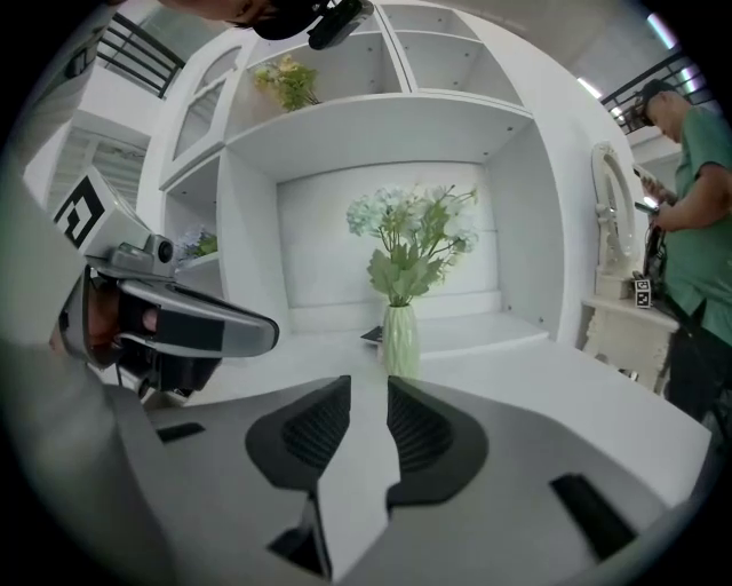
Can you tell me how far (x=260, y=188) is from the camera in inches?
15.61

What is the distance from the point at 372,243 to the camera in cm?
50.7

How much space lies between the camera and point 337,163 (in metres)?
0.436

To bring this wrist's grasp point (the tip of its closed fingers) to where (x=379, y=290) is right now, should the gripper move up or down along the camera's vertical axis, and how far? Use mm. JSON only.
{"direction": "up", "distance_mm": 57}

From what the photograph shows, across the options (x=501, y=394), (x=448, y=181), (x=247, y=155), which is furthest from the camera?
(x=448, y=181)

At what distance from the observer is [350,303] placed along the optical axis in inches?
20.83

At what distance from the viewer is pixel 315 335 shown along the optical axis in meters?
0.503

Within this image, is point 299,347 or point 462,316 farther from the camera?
point 462,316

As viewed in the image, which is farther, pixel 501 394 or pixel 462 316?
pixel 462 316

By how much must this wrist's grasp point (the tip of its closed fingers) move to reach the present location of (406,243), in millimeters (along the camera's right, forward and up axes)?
(53, 100, 115)

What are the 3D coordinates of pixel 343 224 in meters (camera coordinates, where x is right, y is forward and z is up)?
(-0.078, 0.504, 0.208)

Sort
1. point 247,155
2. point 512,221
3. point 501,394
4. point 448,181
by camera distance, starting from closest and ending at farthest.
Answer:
point 501,394 < point 247,155 < point 512,221 < point 448,181

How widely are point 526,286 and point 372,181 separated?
0.537m

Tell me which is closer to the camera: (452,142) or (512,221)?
(452,142)

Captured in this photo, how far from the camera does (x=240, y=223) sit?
33.5 cm

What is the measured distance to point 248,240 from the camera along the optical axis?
1.197 feet

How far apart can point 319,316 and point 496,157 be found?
739mm

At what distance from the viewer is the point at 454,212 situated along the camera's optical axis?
0.530 feet

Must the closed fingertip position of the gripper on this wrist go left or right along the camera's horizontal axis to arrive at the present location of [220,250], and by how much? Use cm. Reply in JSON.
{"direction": "left", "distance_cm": 30.0}

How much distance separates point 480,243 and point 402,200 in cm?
44.7

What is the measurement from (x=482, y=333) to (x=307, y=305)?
507 mm

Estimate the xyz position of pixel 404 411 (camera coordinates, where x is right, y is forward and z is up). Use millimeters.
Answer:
(19, 84, -66)

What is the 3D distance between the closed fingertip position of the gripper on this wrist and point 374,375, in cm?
20.4

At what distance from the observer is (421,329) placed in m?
0.443

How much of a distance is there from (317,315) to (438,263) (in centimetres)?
41.9

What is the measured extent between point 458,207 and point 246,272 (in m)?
0.433

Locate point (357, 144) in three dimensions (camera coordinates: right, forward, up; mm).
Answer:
(-30, 361, 378)
